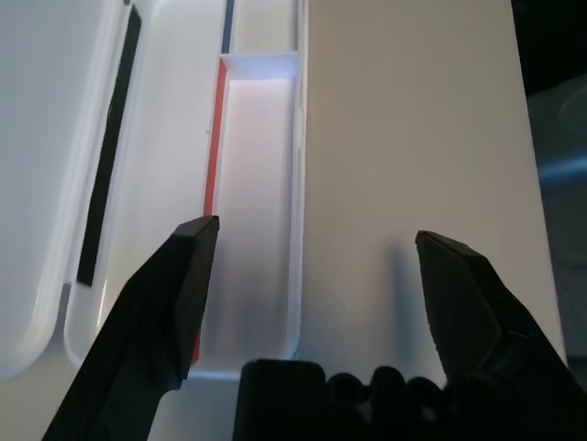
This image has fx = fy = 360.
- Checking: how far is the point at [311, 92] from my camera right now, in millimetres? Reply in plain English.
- The point at [311, 92] sits 168 millimetres from the camera.
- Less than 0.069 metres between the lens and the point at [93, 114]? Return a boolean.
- false
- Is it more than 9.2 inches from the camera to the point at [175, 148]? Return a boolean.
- false
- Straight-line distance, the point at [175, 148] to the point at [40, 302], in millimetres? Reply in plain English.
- Going straight from the point at [175, 148] to the point at [40, 302] covers 80 millimetres.
